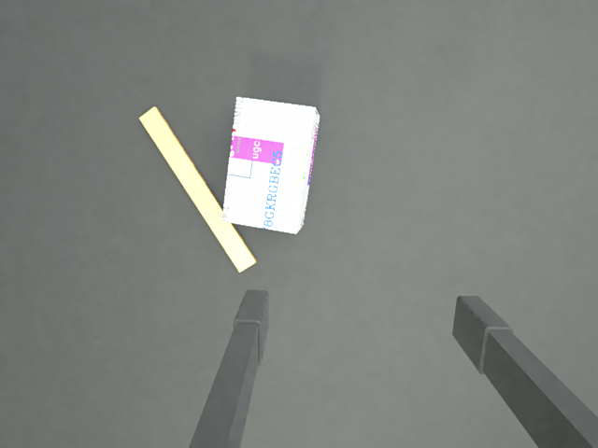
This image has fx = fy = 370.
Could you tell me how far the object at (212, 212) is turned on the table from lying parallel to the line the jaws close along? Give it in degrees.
56

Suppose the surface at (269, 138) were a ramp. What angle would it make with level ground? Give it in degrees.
0

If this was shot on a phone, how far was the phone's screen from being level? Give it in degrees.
11

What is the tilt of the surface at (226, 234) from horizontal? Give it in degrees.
0

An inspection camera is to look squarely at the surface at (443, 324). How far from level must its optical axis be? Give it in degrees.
90

